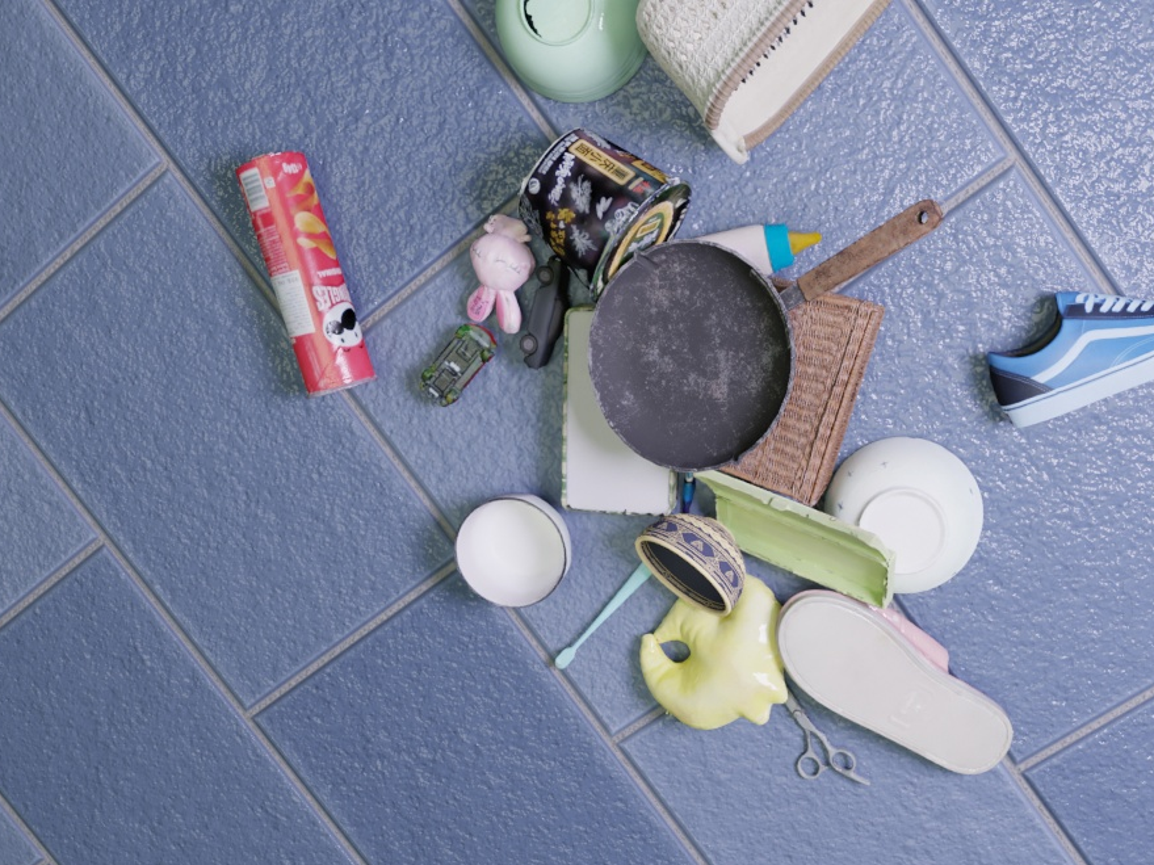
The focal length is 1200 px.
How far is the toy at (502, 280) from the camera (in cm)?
116.6
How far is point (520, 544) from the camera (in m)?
1.179
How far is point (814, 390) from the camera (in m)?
1.052
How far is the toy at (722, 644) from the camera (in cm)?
120.4
